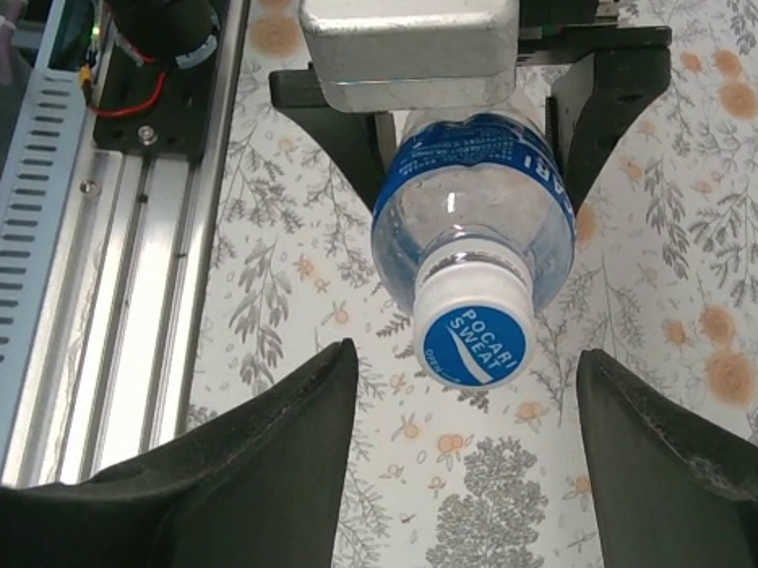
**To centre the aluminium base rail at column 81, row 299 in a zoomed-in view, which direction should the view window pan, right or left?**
left

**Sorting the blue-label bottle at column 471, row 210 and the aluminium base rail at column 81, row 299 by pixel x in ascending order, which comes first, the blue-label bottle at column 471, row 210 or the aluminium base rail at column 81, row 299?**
the aluminium base rail

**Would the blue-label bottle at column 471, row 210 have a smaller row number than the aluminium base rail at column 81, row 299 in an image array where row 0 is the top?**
yes

